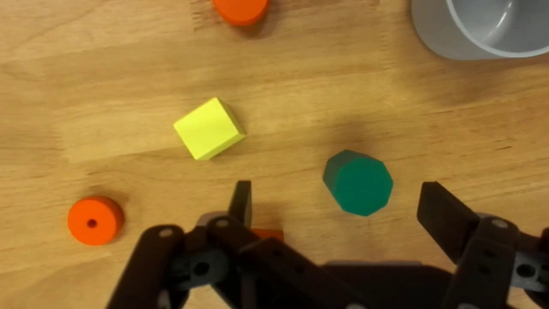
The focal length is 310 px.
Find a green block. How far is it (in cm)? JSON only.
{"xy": [364, 186], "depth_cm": 19.7}
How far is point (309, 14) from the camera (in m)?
0.219
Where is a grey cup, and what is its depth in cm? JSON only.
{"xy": [433, 34], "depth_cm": 19.7}
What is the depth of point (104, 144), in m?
0.230
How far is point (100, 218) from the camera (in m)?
0.228
